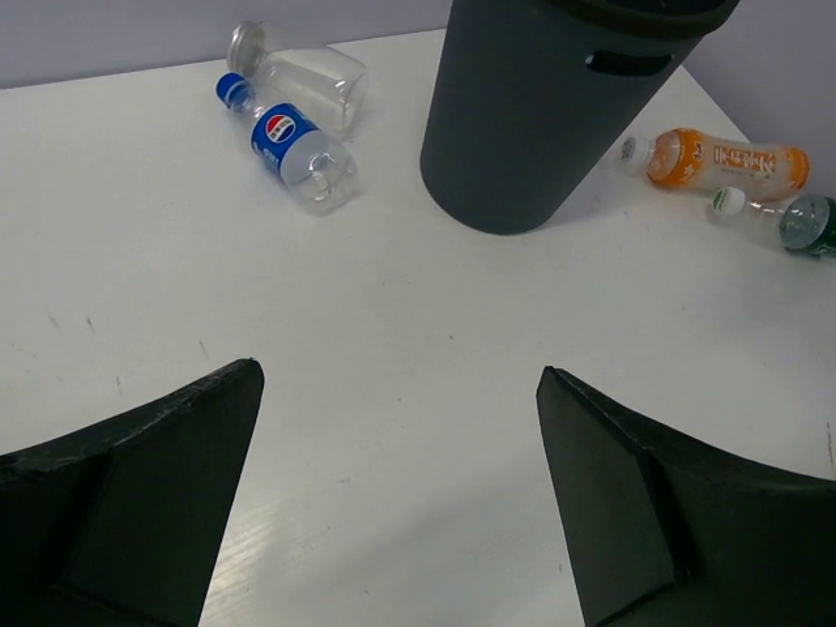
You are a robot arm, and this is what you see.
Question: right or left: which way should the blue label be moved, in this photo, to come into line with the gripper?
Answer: right

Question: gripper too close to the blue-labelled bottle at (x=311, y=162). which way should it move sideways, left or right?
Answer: right

